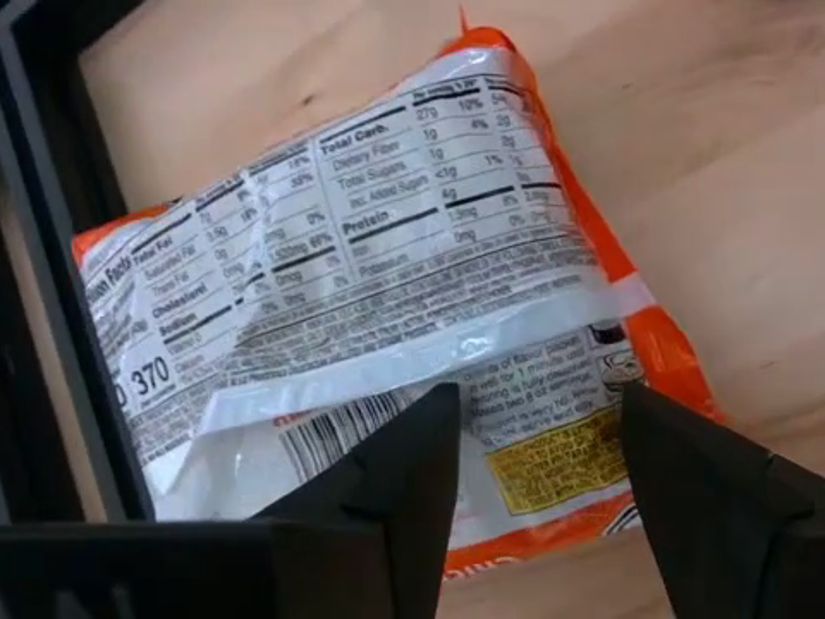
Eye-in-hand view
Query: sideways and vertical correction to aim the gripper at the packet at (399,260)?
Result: Left by 2.8cm; up by 2.8cm
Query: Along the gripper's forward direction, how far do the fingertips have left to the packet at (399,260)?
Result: 0.8cm
